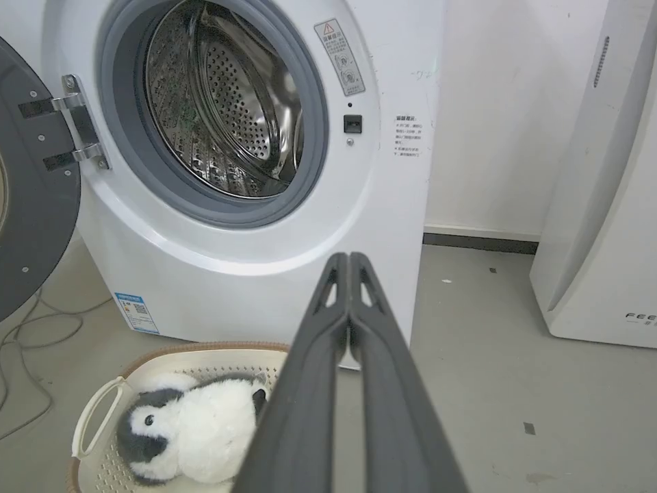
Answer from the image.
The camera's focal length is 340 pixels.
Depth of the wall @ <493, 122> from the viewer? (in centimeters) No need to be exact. 79 centimeters
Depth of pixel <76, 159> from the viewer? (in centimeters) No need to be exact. 50 centimeters
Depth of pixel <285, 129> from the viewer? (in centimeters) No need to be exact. 82 centimeters
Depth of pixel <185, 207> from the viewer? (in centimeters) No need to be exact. 55 centimeters
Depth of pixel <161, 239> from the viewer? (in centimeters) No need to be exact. 59 centimeters
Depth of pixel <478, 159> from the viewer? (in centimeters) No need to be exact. 85 centimeters
